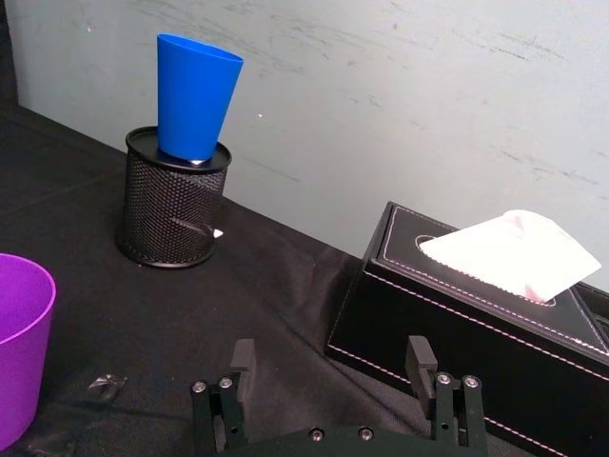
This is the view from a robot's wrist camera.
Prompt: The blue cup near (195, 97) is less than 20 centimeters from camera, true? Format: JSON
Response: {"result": false}

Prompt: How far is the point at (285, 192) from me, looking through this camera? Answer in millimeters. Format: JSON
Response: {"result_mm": 740}

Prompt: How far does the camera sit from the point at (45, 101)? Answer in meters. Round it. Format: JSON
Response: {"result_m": 0.86}

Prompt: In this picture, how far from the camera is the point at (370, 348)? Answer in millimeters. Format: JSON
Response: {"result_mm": 282}

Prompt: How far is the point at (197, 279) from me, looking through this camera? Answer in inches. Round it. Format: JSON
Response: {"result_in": 13}

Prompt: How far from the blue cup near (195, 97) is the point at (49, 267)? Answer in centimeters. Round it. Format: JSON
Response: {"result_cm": 17}

